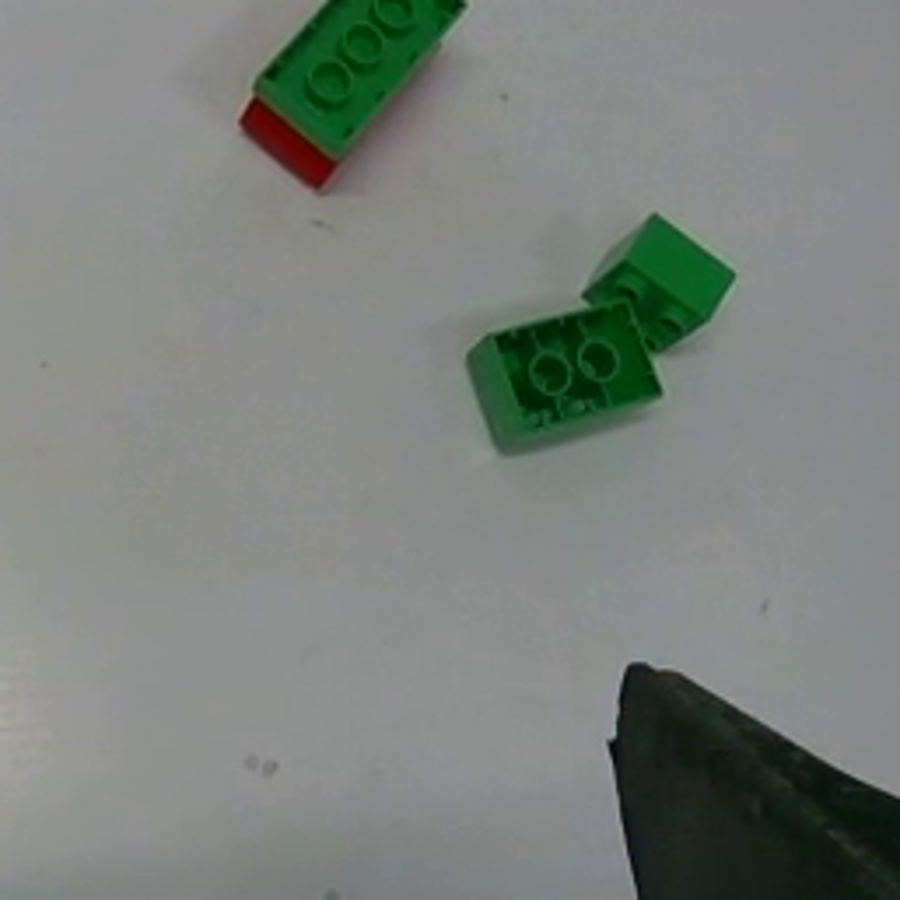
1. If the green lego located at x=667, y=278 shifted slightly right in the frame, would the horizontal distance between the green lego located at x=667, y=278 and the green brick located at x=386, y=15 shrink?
no
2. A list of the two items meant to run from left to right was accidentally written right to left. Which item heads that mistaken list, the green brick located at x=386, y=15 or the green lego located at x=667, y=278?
the green lego
